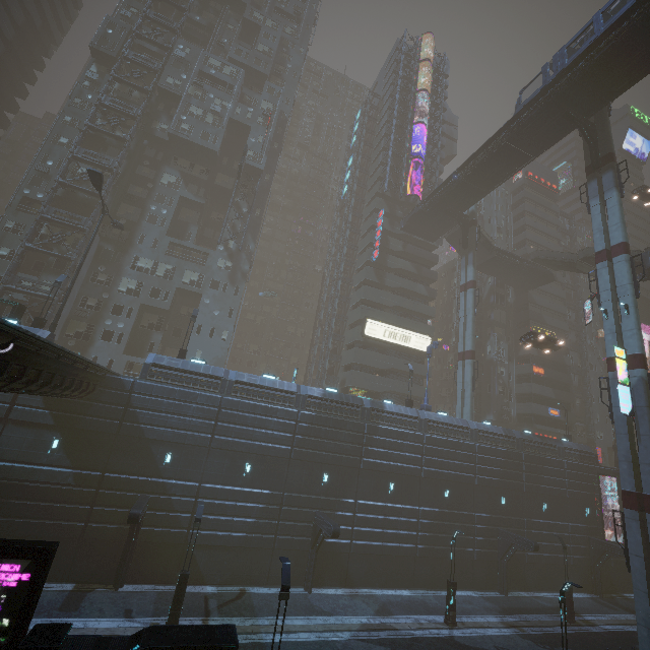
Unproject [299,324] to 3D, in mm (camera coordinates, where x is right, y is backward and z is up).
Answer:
(-5553, -69688, 109)

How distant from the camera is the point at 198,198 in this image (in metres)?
42.3

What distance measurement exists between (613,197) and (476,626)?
34038mm

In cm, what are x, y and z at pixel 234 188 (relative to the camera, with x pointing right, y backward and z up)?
(-1243, -4444, 1868)

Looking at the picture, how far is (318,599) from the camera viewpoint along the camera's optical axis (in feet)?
71.8

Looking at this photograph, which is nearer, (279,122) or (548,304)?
(279,122)

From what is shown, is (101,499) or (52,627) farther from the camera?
(101,499)

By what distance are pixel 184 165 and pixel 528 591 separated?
197ft

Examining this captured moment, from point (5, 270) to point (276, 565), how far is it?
3824cm

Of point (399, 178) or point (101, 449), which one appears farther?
point (399, 178)

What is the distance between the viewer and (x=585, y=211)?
7500cm

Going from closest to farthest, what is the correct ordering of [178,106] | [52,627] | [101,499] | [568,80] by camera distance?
[52,627] → [101,499] → [568,80] → [178,106]

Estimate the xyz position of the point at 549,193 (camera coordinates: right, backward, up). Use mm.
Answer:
(43500, -62844, 25432)

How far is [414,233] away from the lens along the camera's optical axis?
1907 inches

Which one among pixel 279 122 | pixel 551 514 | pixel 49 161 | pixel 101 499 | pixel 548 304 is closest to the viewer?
pixel 101 499

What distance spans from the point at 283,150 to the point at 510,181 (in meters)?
50.9

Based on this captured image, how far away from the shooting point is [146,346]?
37.4 metres

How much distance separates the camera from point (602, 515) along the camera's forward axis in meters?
34.1

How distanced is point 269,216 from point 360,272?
3545 cm

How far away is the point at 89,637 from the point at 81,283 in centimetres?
3460

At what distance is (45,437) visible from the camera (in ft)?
66.3

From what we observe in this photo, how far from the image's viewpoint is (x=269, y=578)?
2266cm

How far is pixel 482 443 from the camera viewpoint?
32.0m
